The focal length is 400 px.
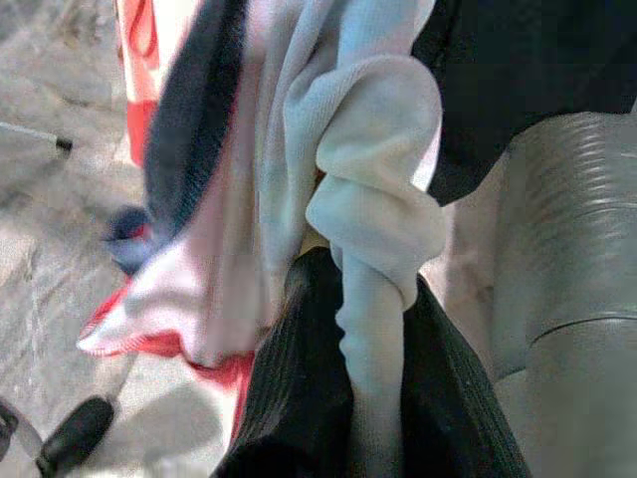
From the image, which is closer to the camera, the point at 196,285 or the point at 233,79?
the point at 233,79

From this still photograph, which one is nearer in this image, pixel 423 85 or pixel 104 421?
pixel 423 85

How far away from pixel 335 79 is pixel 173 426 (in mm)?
722

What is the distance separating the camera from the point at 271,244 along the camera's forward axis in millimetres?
90

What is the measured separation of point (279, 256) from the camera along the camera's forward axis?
9.0cm

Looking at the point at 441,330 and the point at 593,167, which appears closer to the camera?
the point at 441,330

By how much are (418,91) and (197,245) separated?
0.237ft

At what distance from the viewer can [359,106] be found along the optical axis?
6.6 centimetres

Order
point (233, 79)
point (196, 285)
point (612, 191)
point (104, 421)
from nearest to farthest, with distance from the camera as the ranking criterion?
1. point (233, 79)
2. point (196, 285)
3. point (612, 191)
4. point (104, 421)

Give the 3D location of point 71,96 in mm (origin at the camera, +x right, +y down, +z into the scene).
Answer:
(-636, -358, 1022)

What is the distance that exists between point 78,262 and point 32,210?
177 mm

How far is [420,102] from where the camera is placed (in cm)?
6.4

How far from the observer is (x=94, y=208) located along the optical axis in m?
0.861

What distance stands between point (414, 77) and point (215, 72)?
47mm

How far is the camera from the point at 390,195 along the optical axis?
6.4cm

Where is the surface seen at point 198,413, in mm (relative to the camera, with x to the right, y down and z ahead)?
(-200, 299, 666)

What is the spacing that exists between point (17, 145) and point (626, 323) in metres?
1.181

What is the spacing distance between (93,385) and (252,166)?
0.744 m

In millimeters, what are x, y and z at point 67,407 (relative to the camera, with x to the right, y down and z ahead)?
(-420, 289, 665)

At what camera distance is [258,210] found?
10.2cm

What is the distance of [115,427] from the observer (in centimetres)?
65.1

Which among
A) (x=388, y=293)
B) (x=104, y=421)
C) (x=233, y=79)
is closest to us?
(x=388, y=293)

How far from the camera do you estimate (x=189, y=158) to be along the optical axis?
10.0 cm
